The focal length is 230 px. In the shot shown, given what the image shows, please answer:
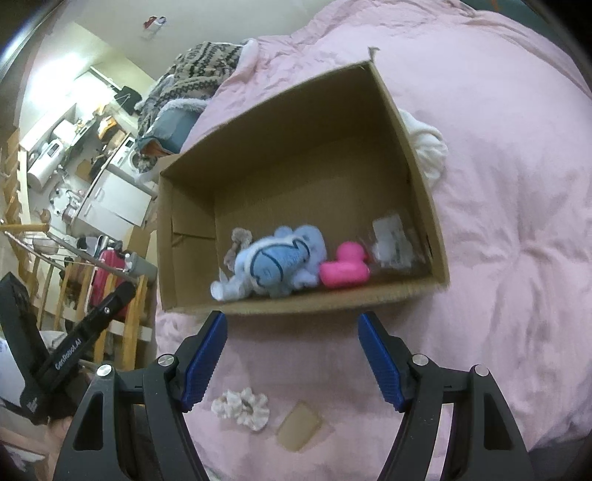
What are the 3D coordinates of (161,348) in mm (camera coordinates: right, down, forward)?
(-259, 178, 362)

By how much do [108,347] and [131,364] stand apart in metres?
0.510

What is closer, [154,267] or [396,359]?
[396,359]

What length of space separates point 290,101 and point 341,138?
0.290 feet

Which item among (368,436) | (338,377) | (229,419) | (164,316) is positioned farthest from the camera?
(164,316)

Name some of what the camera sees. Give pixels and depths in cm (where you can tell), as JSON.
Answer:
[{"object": "open cardboard box", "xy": [296, 141], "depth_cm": 24.2}, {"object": "blue-and-white plush", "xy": [278, 259], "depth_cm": 20.3}, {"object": "pink rubber duck", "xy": [346, 266], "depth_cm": 19.7}, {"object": "clear packet", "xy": [390, 242]}, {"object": "white scrunchie", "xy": [242, 407], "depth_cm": 20.1}]

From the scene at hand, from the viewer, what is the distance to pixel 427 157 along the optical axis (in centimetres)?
19.9

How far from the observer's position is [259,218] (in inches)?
11.52

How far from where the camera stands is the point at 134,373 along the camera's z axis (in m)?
0.065

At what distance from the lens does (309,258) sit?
22.2cm

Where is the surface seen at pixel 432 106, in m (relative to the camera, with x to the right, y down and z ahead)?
(0.213, -0.232, 0.246)

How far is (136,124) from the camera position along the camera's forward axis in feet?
7.041

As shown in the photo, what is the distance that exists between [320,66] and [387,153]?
0.617 metres

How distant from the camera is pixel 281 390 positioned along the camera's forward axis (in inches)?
8.24

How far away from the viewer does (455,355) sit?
0.132 metres

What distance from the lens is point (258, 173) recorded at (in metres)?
0.298

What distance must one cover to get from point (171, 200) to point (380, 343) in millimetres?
291

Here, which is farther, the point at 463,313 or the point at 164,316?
the point at 164,316
